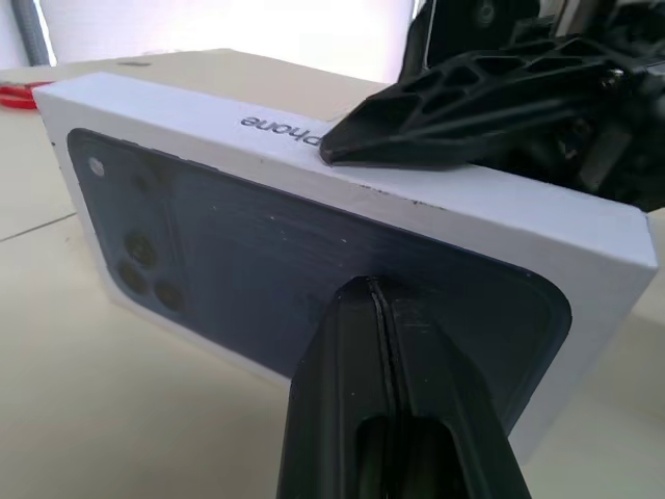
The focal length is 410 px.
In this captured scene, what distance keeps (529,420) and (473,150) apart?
72 millimetres

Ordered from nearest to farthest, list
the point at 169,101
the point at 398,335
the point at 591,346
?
the point at 398,335 → the point at 591,346 → the point at 169,101

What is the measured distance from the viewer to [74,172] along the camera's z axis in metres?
0.141

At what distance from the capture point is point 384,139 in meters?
0.097

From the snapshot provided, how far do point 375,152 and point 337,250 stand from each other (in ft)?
0.084

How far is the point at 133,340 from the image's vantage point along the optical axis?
0.567 feet

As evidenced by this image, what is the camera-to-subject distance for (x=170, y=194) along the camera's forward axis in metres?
0.124

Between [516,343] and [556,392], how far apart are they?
1.8cm

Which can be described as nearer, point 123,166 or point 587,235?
point 587,235

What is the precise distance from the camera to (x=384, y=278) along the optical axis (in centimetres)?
9.9

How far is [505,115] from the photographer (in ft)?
0.317

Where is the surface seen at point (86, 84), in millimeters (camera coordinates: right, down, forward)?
(-83, -56, 134)

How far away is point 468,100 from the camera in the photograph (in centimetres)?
9.5

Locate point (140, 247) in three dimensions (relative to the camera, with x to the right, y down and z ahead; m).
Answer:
(-0.070, -0.002, 0.147)

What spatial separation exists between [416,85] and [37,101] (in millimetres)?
120

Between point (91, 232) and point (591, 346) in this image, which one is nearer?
point (591, 346)

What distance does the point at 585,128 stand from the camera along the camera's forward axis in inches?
4.12

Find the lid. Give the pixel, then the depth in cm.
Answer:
(311, 251), 10.8 cm
